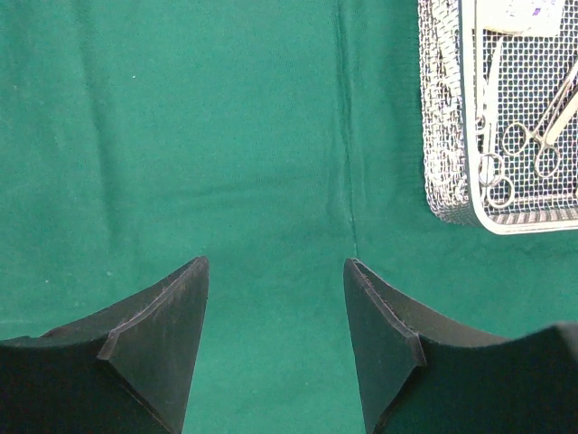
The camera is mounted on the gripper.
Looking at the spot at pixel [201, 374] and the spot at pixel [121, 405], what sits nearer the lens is the spot at pixel [121, 405].
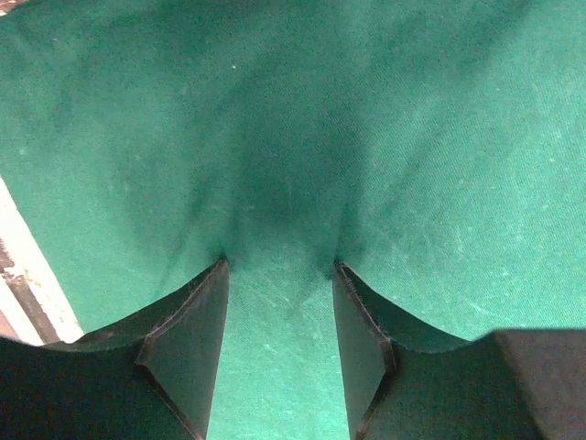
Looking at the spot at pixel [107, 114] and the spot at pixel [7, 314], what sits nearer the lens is the spot at pixel [107, 114].
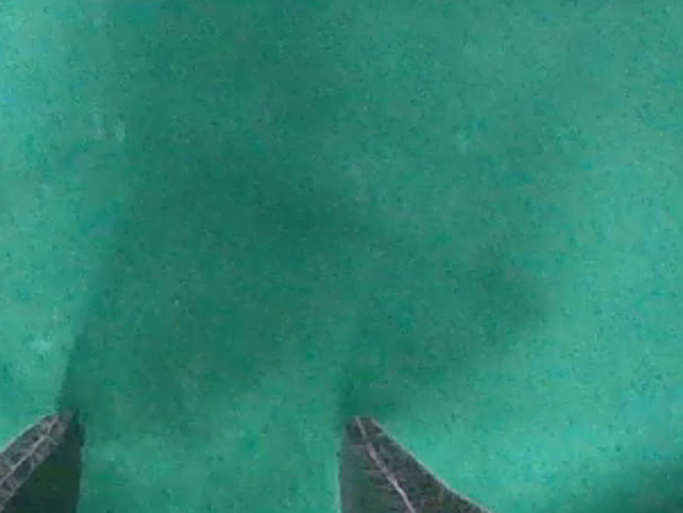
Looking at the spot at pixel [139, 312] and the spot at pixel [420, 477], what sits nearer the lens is the spot at pixel [420, 477].
